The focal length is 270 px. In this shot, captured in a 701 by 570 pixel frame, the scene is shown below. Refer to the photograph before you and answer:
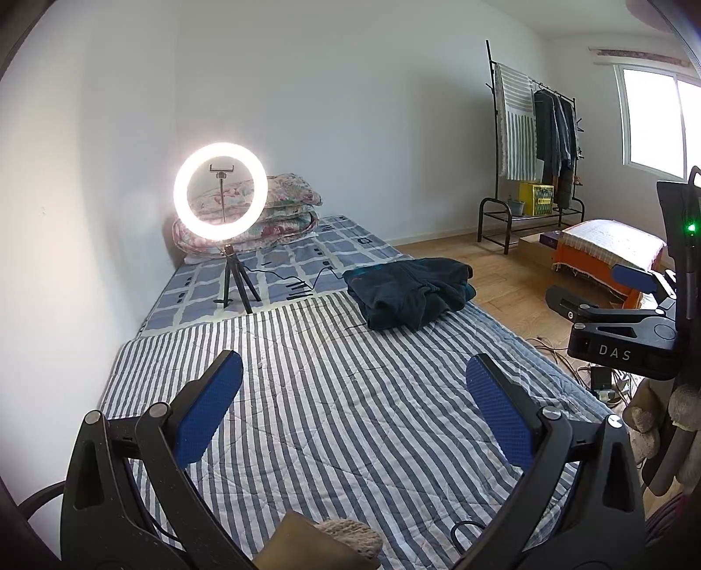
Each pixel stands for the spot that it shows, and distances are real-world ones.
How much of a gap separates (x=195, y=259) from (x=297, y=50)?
57.98 inches

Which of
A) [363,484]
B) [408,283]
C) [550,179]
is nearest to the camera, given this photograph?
[363,484]

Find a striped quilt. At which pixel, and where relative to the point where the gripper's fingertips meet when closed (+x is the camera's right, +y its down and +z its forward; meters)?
[342, 394], offset (-0.013, 0.174, 0.324)

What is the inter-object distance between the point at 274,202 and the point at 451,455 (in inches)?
46.70

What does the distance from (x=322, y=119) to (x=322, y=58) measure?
1.551 ft

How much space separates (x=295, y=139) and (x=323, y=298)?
1.279 meters

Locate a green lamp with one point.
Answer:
[692,227]

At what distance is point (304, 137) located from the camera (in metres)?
1.579

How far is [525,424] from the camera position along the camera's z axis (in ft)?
0.197

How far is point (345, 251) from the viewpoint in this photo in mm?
1171

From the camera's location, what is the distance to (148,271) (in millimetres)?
855

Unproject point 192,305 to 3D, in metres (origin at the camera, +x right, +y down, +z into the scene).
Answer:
(-0.538, 0.092, 0.815)

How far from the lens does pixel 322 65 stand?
138.5cm

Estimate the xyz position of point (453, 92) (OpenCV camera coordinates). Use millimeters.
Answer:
(845, -1510, 1697)

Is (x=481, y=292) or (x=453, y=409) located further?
(x=481, y=292)

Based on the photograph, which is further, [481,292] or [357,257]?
[481,292]

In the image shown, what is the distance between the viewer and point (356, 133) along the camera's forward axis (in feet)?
5.462

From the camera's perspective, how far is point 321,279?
0.930m

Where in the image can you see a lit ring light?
(220,190)

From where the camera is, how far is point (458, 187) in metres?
2.070
